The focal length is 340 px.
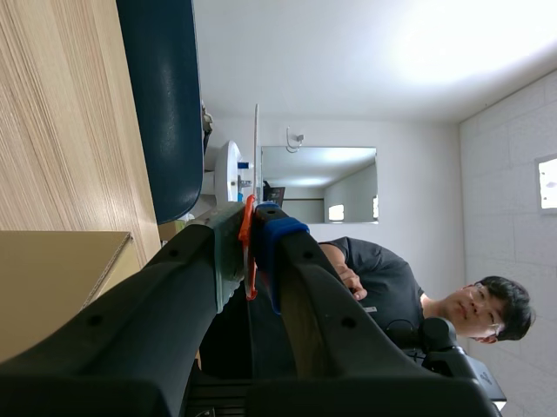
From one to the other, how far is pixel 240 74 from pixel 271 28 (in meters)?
0.487

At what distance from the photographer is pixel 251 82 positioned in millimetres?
2114

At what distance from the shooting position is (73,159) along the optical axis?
315 millimetres

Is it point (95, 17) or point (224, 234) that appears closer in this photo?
point (224, 234)

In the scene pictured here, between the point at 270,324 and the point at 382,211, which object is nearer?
the point at 270,324

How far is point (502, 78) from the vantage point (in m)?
1.992

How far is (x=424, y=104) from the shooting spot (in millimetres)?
2415

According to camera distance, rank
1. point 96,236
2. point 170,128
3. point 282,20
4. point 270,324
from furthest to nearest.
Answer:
point 282,20, point 270,324, point 170,128, point 96,236

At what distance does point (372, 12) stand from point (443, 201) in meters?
1.752

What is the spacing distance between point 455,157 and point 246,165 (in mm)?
1683

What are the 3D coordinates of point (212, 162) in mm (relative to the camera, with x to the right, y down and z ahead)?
(-546, -337, 2633)

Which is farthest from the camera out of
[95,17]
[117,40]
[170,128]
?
[170,128]

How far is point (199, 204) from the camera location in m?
2.587

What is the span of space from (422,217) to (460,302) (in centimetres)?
177.4

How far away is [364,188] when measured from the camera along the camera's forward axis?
114.35 inches

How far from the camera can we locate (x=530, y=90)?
2038 mm

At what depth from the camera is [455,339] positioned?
952 mm

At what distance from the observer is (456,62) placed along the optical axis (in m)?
1.823

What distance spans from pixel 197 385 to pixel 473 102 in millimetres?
2478

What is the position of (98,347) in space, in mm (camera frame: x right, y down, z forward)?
(-30, 23, 55)

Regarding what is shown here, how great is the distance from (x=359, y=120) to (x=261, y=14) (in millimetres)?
1453

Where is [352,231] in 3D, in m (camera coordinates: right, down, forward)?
(0.542, 0.199, 2.710)
